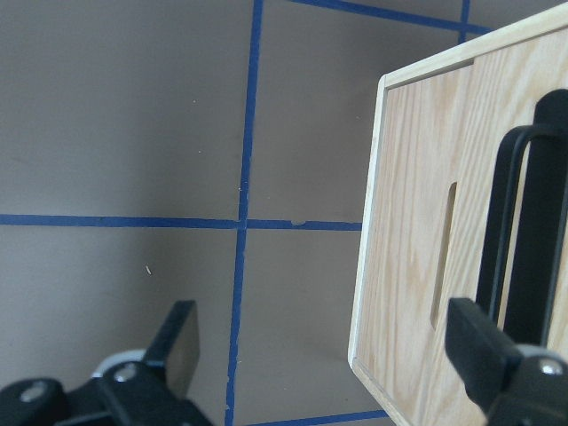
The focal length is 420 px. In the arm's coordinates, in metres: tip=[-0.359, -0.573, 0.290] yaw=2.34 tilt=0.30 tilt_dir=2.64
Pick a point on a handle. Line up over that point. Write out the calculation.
Handle: pixel (543, 208)
Where the gripper would land: (231, 218)
Error right in the picture ≈ 0.140 m
Error up in the picture ≈ 0.031 m
Picture right, in the arm's axes = (cos(yaw), sin(yaw)) = (cos(2.34), sin(2.34)) = (-0.696, 0.718)
Picture up, in the arm's axes = (-sin(yaw), cos(yaw)) = (-0.718, -0.696)
Move = error right × picture right + error up × picture up = 0.140 × (-0.696, 0.718) + 0.031 × (-0.718, -0.696) = (-0.120, 0.079) m
Target = tip + move = (-0.359, -0.573) + (-0.120, 0.079) = (-0.479, -0.494) m
Distance to move = √((-0.120)² + 0.079²) = 0.144 m
Already lined up (within 0.02 m)? 0.144 ≥ 0.02, so no
